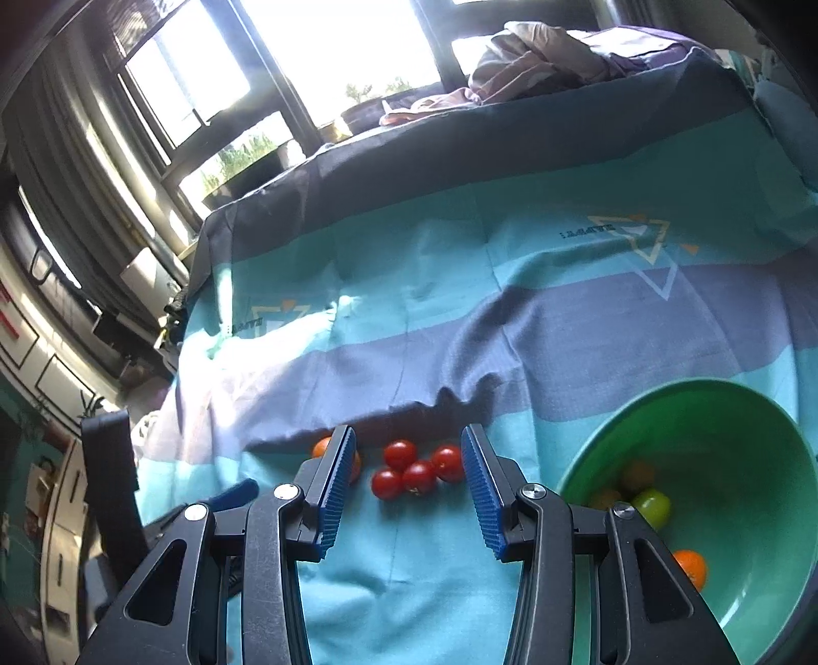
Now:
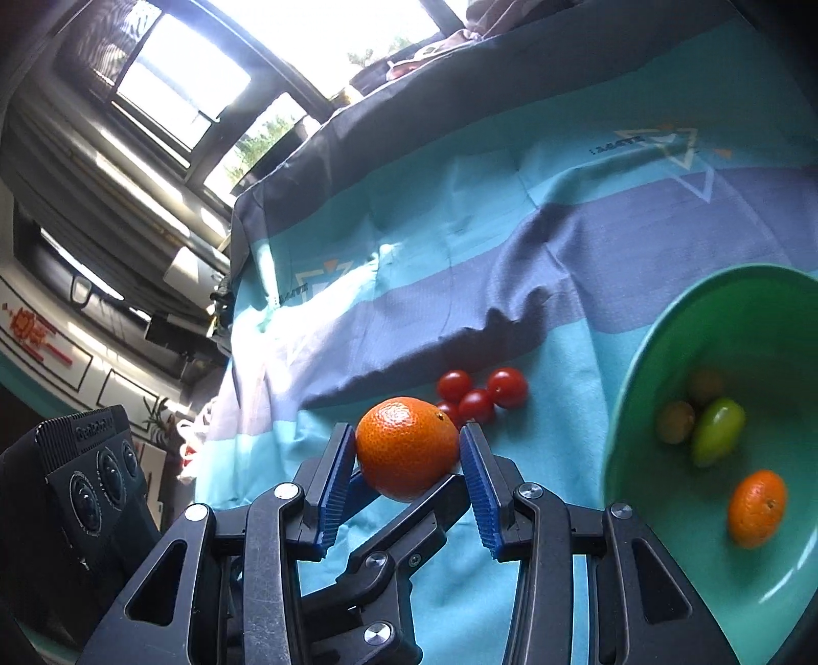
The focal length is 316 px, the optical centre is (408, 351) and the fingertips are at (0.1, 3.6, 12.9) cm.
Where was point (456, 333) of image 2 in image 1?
[407, 405]
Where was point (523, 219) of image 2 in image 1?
[484, 298]
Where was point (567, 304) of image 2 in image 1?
[516, 392]
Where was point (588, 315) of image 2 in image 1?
[535, 405]
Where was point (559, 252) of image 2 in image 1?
[514, 338]
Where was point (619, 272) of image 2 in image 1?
[569, 362]
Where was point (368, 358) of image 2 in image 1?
[318, 414]
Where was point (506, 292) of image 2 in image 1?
[459, 372]
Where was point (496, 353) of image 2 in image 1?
[443, 430]
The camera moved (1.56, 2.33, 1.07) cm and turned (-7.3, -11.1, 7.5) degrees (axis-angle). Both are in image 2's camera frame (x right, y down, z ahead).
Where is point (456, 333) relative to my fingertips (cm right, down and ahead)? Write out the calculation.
Same point in image 1: (407, 405)
Lens distortion: small
Corrected for the turn = (407, 405) rotated by (7.3, 11.1, -7.5) degrees = (473, 361)
Parallax in y = 361 - 333 = 28 px
Pixels from centre = 361 - 351 = 10 px
Depth = (focal length * move down - pixels from centre * move ahead) / parallax = (316 * 2.33 - 10 * 1.07) / 28 = (736.28 - 10.7) / 28 = 725.58 / 28 = 25.9 cm
Right of the camera = (x - centre x) * depth / focal length = (456 - 408) * 25.9 / 316 = 3.9 cm
Down from the camera = (y - centre y) * depth / focal length = (333 - 351) * 25.9 / 316 = -1.5 cm
Offset = (right, down, depth) - fingertips = (3.9, -1.5, 25.9) - (0.1, 3.6, 12.9) = (3.8, -5.1, 13.0) cm
Would the fingertips close on that exact spot? no
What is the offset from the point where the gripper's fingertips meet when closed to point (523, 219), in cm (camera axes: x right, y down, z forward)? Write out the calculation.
Same point in image 1: (484, 298)
Lens distortion: too large to triangulate
Estimated depth ≈ 28.7 cm
Right of the camera ≈ 11.7 cm
Down from the camera ≈ -13.4 cm
Offset = (right, down, depth) - fingertips = (11.7, -13.4, 28.7) - (0.1, 3.6, 12.9) = (11.6, -17.0, 15.8) cm
Would the fingertips close on that exact spot? no
